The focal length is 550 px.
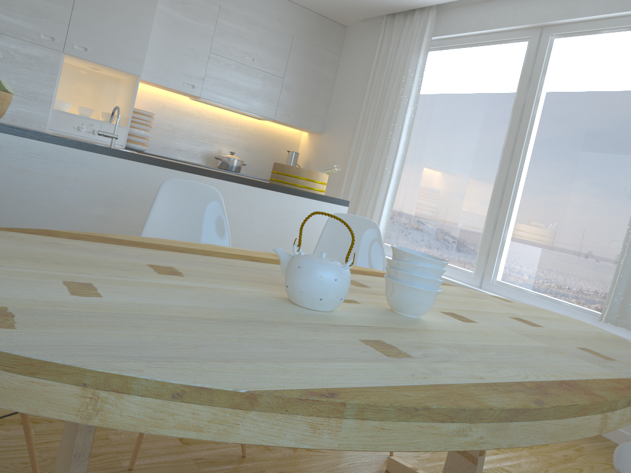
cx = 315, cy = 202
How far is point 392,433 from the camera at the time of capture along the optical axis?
2.43 feet

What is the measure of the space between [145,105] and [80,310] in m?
4.56

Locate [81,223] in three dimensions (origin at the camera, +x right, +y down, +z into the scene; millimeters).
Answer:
(-1137, 106, 2652)

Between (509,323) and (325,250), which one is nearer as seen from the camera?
(509,323)

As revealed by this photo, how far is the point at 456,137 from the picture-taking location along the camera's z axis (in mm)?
4388

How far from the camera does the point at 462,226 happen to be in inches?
165

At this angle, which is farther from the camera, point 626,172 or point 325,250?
point 626,172

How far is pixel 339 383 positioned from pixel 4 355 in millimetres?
423

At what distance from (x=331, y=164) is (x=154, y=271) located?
4391 mm

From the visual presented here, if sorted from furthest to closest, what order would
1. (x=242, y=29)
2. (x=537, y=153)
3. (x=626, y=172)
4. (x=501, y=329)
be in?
(x=242, y=29) > (x=537, y=153) > (x=626, y=172) > (x=501, y=329)

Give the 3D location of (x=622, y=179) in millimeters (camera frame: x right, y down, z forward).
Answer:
(1844, -136, 3281)

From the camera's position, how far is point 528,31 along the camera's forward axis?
13.0 feet

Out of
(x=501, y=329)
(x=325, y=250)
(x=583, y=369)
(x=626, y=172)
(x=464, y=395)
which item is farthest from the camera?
(x=626, y=172)

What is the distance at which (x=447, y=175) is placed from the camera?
439 centimetres

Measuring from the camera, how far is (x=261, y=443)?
68cm

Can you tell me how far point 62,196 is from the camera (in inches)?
102

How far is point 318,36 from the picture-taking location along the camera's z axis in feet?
18.2

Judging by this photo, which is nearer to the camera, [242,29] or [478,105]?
[478,105]

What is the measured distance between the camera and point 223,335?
866 millimetres

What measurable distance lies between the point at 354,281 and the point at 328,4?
406cm

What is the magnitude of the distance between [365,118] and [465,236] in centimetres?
157

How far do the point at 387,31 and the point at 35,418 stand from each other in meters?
4.30

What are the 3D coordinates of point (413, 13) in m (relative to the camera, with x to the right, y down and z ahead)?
(0.88, -1.68, 4.87)
